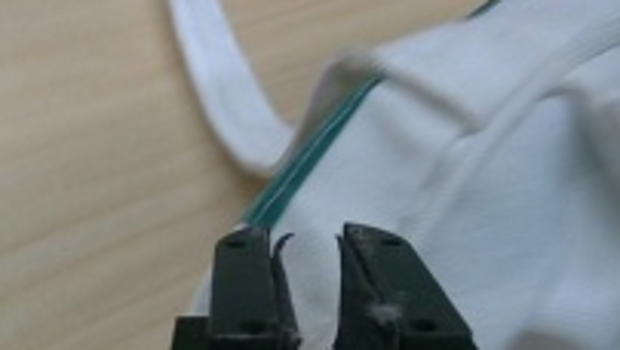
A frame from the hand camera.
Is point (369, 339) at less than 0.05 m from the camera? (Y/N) N
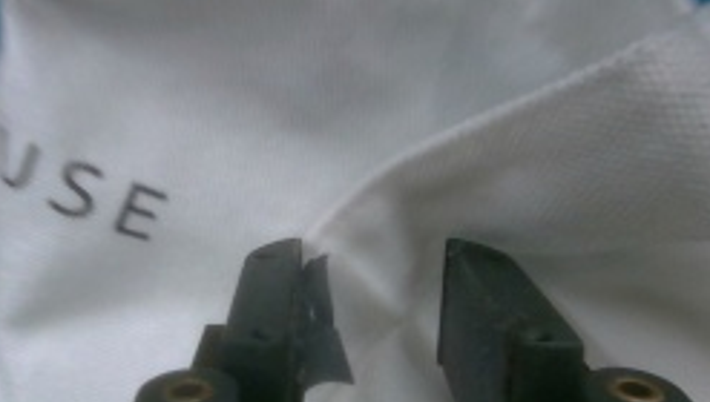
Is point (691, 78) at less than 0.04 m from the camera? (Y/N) N
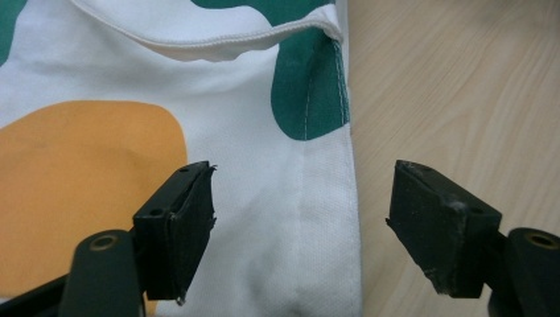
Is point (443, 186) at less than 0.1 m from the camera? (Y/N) Y
